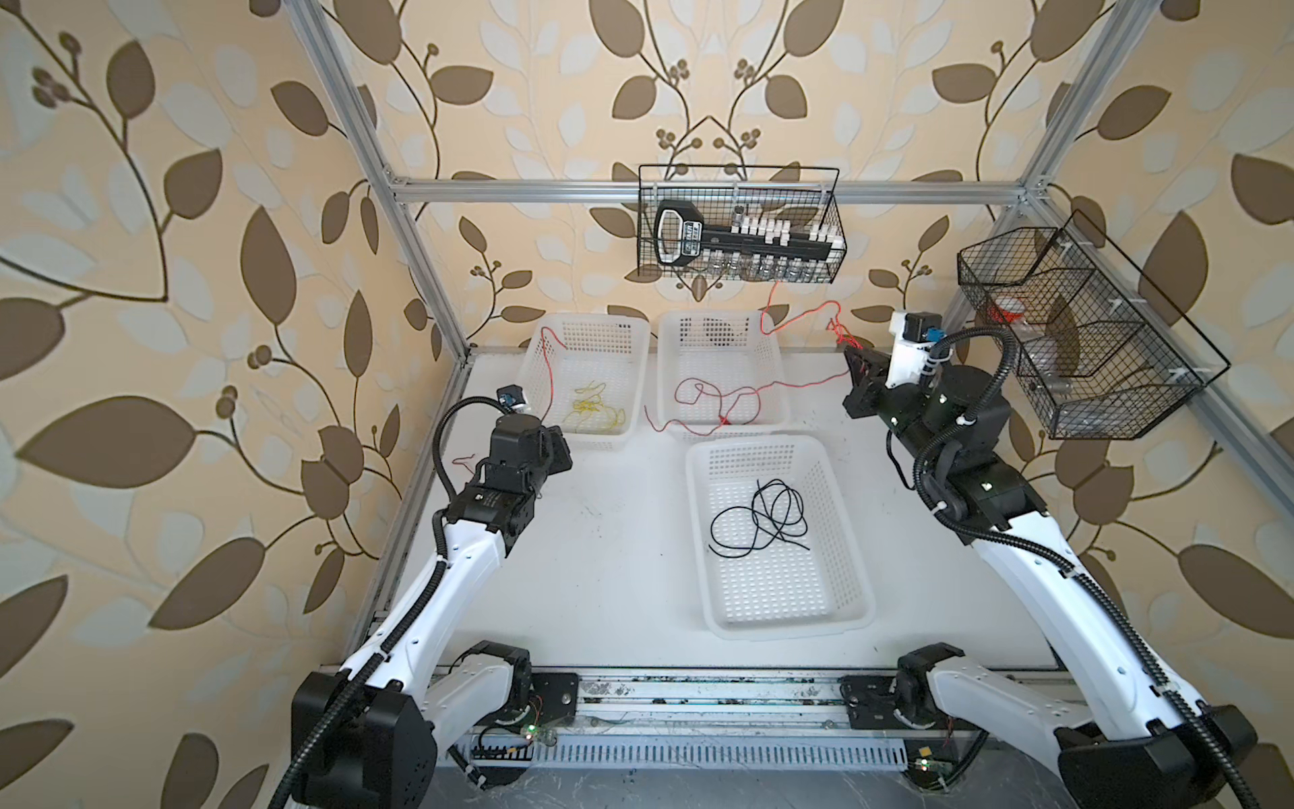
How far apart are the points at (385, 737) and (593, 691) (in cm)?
44.1
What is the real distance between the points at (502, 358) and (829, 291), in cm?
79.3
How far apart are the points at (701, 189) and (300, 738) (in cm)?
91.1
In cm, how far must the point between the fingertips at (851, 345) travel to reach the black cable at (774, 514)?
38.2
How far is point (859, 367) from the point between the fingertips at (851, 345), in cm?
3.5
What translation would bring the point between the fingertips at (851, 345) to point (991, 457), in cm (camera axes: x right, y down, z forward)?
9.4, 13.7, -15.1
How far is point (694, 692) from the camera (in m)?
0.762
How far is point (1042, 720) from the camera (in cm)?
49.4
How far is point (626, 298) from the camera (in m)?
1.137
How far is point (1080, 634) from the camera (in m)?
0.418
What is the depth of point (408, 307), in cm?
104.3
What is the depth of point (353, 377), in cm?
86.4
